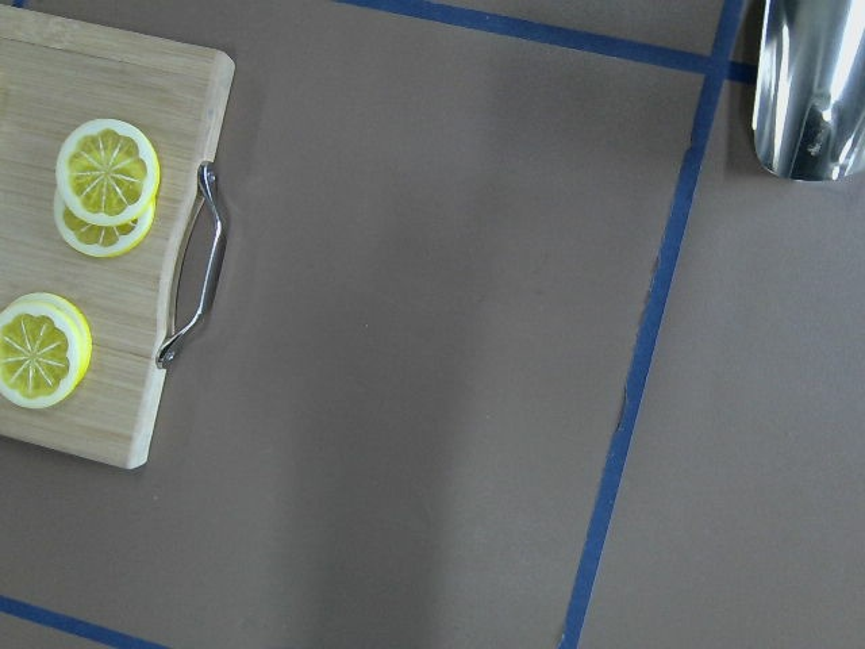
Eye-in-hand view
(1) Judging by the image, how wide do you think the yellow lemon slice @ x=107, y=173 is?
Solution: 5.9 centimetres
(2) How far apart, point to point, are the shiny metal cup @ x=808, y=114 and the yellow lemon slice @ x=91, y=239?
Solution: 38.9 centimetres
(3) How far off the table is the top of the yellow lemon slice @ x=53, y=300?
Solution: 2.1 centimetres
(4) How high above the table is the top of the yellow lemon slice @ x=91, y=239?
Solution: 2.1 centimetres
